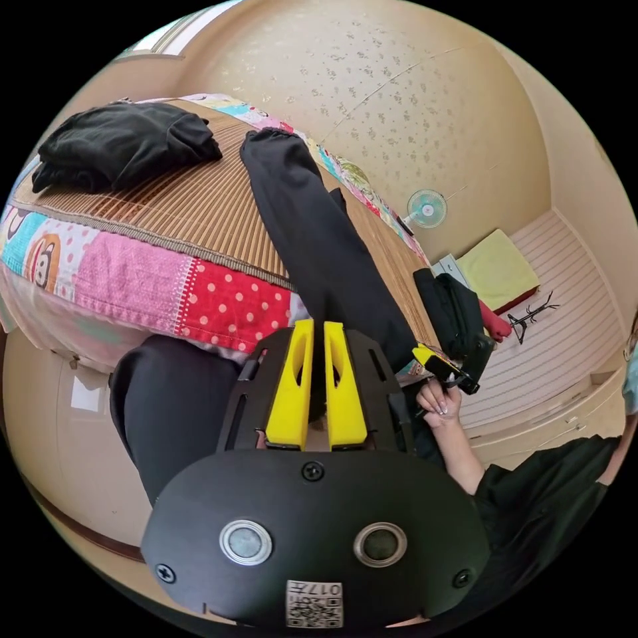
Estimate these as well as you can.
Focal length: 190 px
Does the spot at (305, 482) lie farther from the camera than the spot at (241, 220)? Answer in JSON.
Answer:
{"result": false}
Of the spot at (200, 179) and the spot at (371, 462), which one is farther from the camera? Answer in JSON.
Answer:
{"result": "spot at (200, 179)"}
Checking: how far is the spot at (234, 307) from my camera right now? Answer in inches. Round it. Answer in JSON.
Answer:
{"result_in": 10}
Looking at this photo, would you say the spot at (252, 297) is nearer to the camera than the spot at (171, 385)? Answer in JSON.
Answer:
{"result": false}
